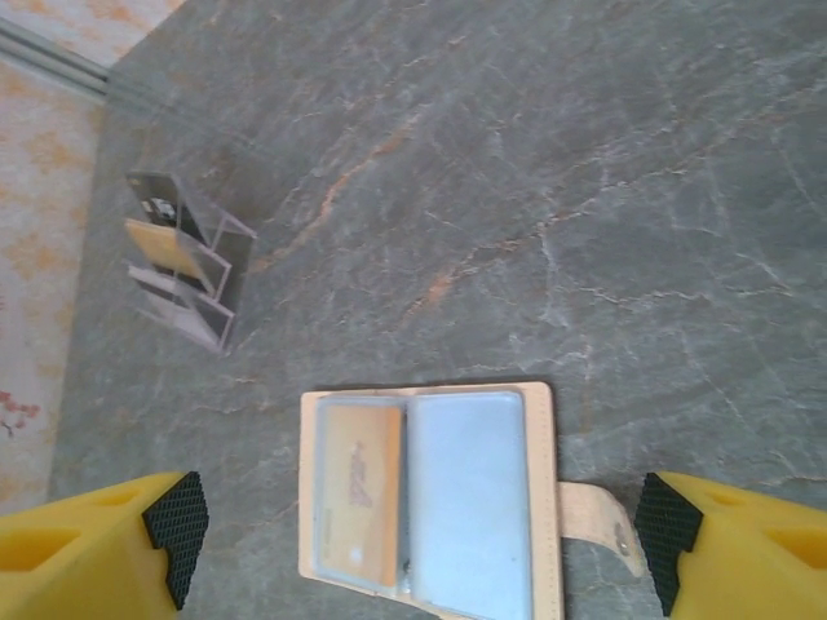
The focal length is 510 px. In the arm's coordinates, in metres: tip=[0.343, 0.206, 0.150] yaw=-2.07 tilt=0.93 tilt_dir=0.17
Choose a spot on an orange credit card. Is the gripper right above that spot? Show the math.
Orange credit card: pixel (355, 485)
Spot straight below the gripper: (641, 456)
Gap right in the picture ~ -0.142 m
Gap up in the picture ~ -0.018 m
Picture right, in the arm's axes = (cos(yaw), sin(yaw)) = (cos(-2.07), sin(-2.07)) = (-0.479, -0.878)
Picture up, in the arm's axes = (-sin(yaw), cos(yaw)) = (0.878, -0.479)
Move = gap right * picture right + gap up * picture up = -0.142 * (-0.479, -0.878) + (-0.018) * (0.878, -0.479) = (0.052, 0.133) m
New position = tip + move = (0.343, 0.206) + (0.052, 0.133) = (0.395, 0.339) m
Length of the move = sqrt(0.052**2 + 0.133**2) = 0.143 m
Lined up (within 0.02 m)? 0.143 >= 0.02, so no
